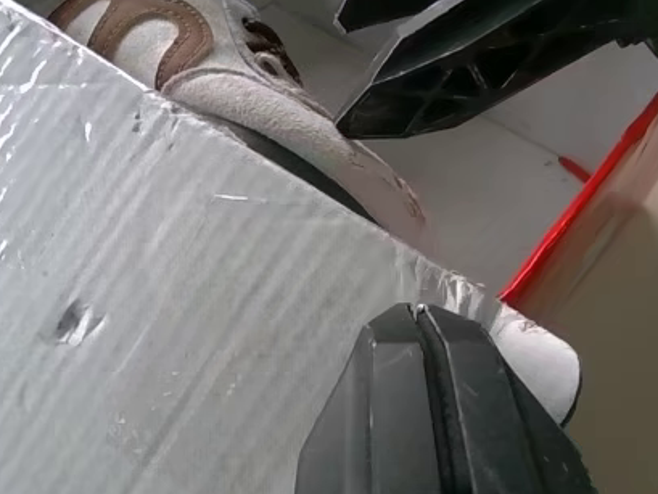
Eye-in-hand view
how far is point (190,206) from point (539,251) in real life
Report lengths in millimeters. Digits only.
62
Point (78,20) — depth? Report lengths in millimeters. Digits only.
143
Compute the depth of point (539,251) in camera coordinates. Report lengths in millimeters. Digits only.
116
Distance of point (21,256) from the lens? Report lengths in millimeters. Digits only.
103
